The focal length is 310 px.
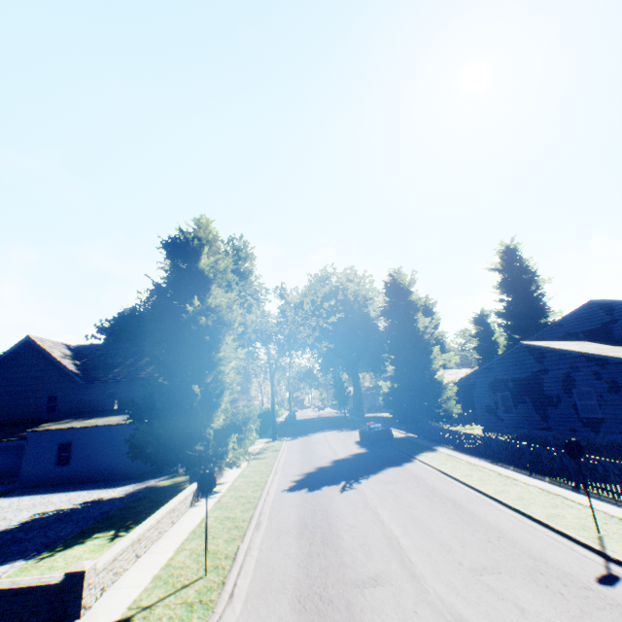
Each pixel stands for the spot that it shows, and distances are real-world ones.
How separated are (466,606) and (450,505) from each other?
5778 mm

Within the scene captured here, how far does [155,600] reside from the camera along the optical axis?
6.84m

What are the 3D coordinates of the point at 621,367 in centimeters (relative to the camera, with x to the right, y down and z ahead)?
(1633, 299, 1636)

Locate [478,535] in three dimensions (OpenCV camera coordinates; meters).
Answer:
(4.76, 6.39, 8.83)

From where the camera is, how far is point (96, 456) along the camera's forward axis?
20.8 metres

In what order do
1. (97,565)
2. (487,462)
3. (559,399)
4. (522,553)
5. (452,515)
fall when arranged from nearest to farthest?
(97,565) < (522,553) < (452,515) < (487,462) < (559,399)

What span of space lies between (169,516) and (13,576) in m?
4.00

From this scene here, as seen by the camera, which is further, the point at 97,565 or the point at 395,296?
the point at 395,296

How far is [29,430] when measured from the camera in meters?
21.0

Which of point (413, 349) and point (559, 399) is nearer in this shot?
point (559, 399)

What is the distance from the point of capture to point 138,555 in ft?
28.8

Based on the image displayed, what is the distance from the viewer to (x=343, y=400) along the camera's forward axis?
56875mm

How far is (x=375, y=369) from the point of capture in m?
63.4

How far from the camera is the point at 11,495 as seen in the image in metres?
18.1

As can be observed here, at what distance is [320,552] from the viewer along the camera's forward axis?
8.59 meters

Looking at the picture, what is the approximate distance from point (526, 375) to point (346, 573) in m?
19.2

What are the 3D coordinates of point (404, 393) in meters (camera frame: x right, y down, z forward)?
(7.83, 6.85, 25.95)

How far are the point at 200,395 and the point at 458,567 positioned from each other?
12.0m

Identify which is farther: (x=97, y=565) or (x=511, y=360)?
(x=511, y=360)

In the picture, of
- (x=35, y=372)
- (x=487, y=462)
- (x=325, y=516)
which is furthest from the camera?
(x=35, y=372)

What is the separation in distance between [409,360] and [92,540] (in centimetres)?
2395

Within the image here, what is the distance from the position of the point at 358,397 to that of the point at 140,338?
43.1m

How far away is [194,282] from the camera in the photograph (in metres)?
18.8
